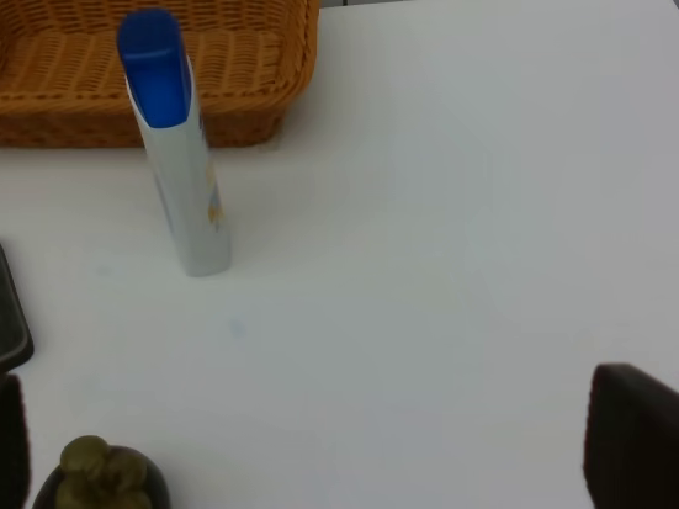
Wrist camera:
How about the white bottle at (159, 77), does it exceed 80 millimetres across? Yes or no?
No.

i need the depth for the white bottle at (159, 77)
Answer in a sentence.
In this image, the depth of the white bottle at (159, 77) is roughly 357 millimetres.

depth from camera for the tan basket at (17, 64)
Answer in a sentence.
The range from the camera to the tan basket at (17, 64) is 631 millimetres.

